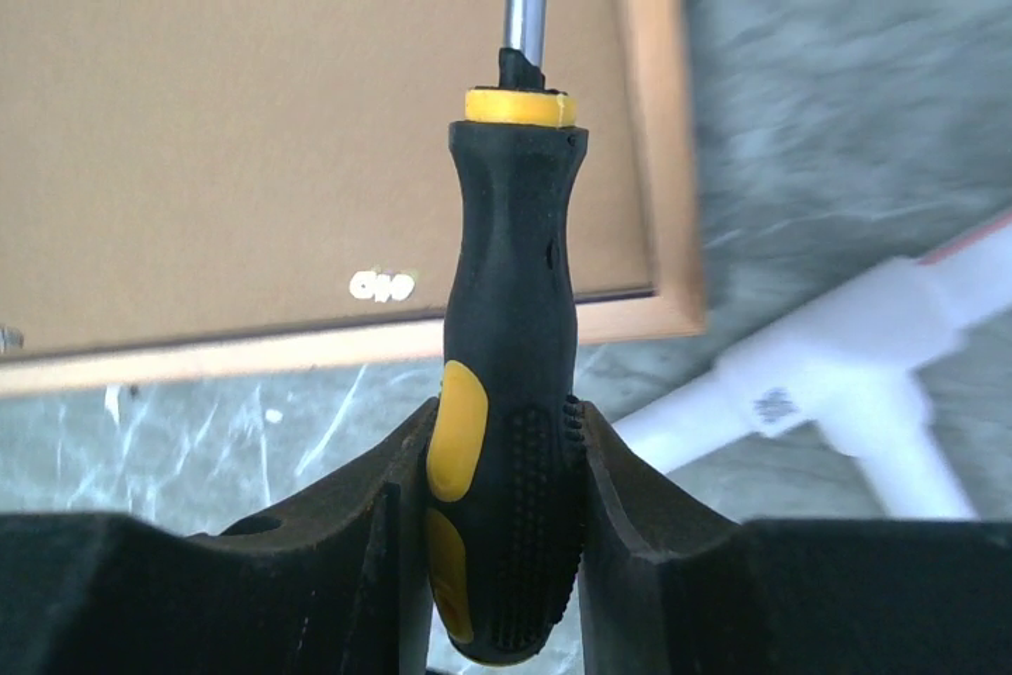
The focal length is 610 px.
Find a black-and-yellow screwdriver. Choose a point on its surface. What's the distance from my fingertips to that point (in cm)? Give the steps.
Where the fingertips would meet: pixel (510, 411), depth ≈ 14.9 cm
Black-and-yellow screwdriver: pixel (503, 516), depth ≈ 10.4 cm
Ahead = object depth − fingertip depth = 10.4 − 14.9 = -4.5 cm
Right of the fingertips ≈ 0.1 cm
Down from the fingertips ≈ 1.2 cm
Total distance = √(ahead² + right² + down²) = √((-4.5)² + 0.1² + 1.2²) = 4.7 cm
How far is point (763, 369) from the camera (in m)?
0.198
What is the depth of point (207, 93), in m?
0.224
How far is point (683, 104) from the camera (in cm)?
18.1
